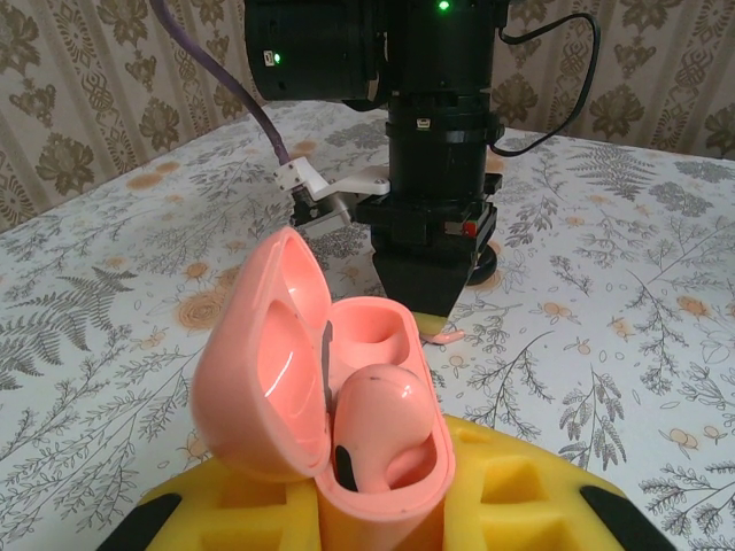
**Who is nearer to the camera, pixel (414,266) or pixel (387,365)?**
pixel (387,365)

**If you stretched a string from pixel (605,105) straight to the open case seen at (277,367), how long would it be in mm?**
694 mm

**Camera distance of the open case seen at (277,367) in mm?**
64 mm

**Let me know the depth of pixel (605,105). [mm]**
615 mm

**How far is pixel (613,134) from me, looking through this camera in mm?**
631 mm

